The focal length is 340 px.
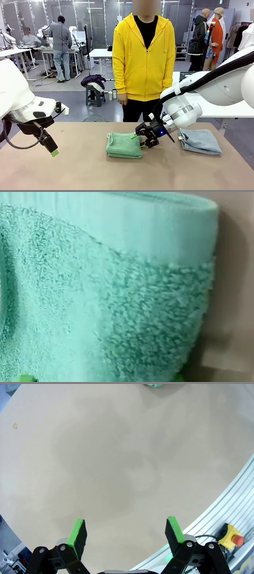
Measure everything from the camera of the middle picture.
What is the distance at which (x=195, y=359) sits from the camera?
145 mm

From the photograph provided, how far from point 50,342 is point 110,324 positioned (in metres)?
0.07

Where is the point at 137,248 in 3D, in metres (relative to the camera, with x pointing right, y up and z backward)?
(0.004, 0.013, -0.115)

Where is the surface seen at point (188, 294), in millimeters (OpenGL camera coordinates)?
(21, -2, -115)

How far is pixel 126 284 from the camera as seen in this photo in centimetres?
12.2

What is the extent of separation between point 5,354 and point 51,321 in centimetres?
6.7

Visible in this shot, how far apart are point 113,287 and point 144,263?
0.060 feet

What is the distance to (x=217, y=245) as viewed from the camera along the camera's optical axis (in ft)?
0.41

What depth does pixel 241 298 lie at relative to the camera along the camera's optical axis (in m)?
0.12

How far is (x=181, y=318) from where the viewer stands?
0.390ft

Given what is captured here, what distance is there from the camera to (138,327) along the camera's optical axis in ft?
0.40

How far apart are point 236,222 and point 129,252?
3.9 centimetres

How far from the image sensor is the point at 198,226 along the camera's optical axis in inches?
4.02

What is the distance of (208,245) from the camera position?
0.11m

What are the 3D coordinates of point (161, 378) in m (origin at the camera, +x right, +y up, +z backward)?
(0.014, -0.035, -0.129)

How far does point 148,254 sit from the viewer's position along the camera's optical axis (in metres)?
0.11
